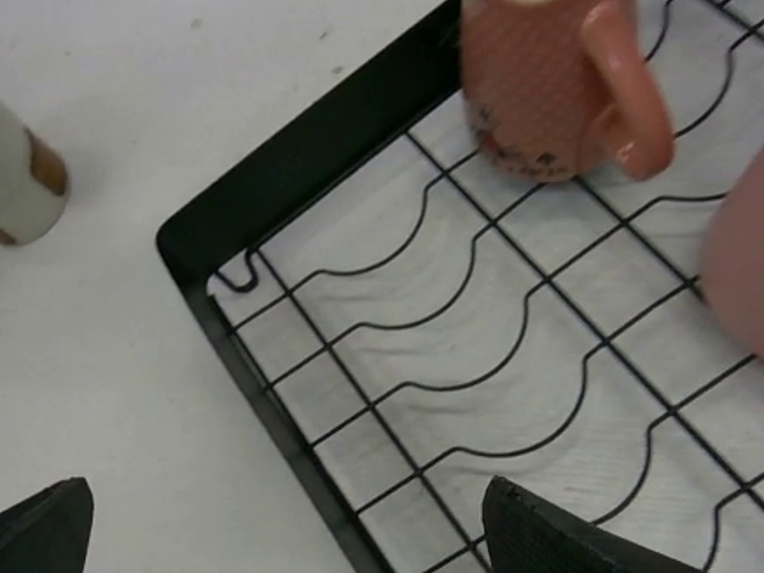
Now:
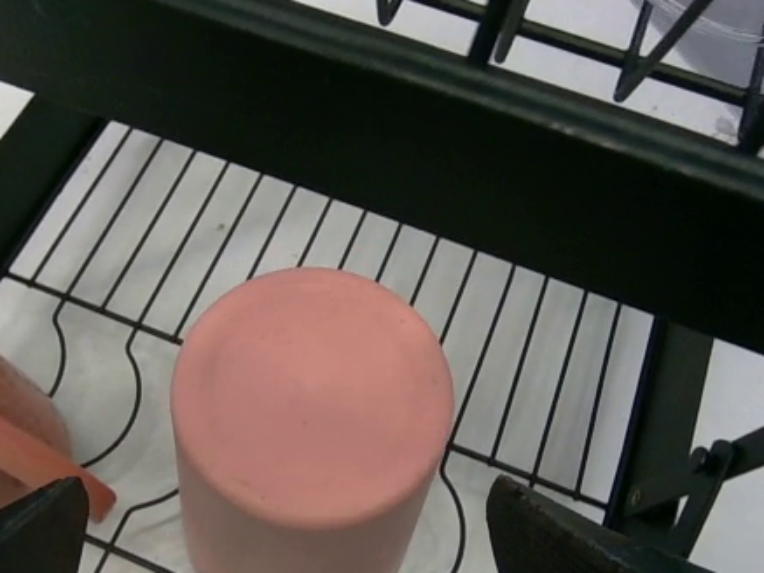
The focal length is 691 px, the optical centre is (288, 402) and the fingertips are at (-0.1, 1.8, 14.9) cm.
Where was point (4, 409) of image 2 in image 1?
[628, 27]
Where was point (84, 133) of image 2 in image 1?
out of view
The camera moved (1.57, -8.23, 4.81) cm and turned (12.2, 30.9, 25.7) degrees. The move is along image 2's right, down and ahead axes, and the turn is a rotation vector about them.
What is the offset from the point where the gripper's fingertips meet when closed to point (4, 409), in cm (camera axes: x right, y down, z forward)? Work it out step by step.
Same point in image 1: (628, 27)
Lens distortion: small
Without the rotation = (628, 27) rotated by (-12.2, -30.9, -25.7) degrees = (94, 195)
Disparity in y = 195 - 409 = -214 px
Pixels from centre = 195 - 402 = -207 px
Depth = (focal length * move down - pixels from centre * move ahead) / disparity = (691 * (-8.23) - (-207) * 4.81) / (-214) = (-5686.93 - (-995.67)) / (-214) = -4691.26 / (-214) = 21.9 cm
Right of the camera = (x - centre x) * depth / focal length = (4 - 288) * 21.9 / 691 = -9.0 cm
Down from the camera = (y - centre y) * depth / focal length = (409 - 402) * 21.9 / 691 = 0.2 cm
From the fingertips = (right, down, depth) - fingertips = (-9.0, 0.2, 21.9) - (-0.1, 1.8, 14.9) = (-8.9, -1.6, 7.0) cm
Is that point where the fingertips would close? no
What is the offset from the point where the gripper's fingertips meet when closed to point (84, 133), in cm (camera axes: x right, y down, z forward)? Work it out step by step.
Same point in image 1: out of view, so can't triangulate
Depth ~ 32.5 cm
Right of the camera ~ -9.7 cm
Down from the camera ~ -12.8 cm
From the fingertips = (right, down, depth) - fingertips = (-9.7, -12.8, 32.5) - (-0.1, 1.8, 14.9) = (-9.6, -14.6, 17.6) cm
Is that point where the fingertips would close? no
